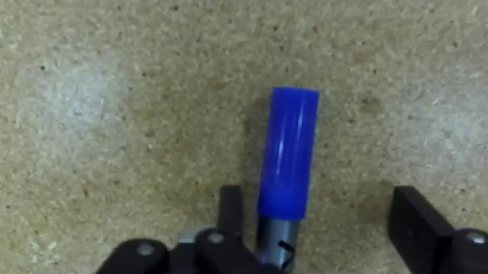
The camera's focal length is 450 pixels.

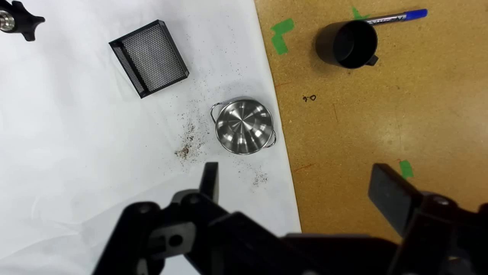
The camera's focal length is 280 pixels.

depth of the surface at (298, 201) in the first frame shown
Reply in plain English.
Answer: Along the camera's viewing axis, the surface at (298, 201) in the first frame shown is 16.1cm out.
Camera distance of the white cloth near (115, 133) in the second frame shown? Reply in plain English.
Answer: The distance between the camera and the white cloth near (115, 133) in the second frame shown comes out to 61.6cm.
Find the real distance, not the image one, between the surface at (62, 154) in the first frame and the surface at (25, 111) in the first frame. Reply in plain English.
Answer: The vector from the surface at (62, 154) in the first frame to the surface at (25, 111) in the first frame has a length of 2.1cm.
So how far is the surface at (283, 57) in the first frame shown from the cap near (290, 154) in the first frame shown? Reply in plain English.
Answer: As the crow flies, the surface at (283, 57) in the first frame shown to the cap near (290, 154) in the first frame shown is 3.9cm.
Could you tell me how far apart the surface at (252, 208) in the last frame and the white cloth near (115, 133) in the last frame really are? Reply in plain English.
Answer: The distance from the surface at (252, 208) in the last frame to the white cloth near (115, 133) in the last frame is 37.0cm.
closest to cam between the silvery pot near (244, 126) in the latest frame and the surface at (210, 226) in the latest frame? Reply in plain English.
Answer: Weighing the silvery pot near (244, 126) in the latest frame against the surface at (210, 226) in the latest frame for camera distance, the nearer is the surface at (210, 226) in the latest frame.
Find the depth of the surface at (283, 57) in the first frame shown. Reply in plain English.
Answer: From the look of it, the surface at (283, 57) in the first frame shown is 17.2cm from the camera.
